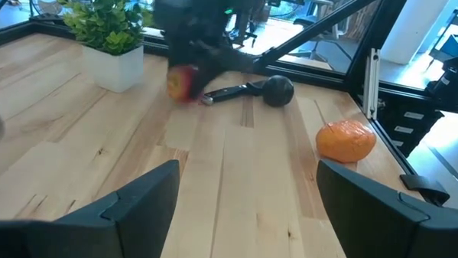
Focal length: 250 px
Tell me the sideways distance I'd have to cover to line up with the black-handled knife at pixel (232, 91). (Unit: m)
left by 0.007
Along the approach vector, what's the offset from the TCP to the black-handled knife at pixel (232, 91), in m? Digits only.
0.355
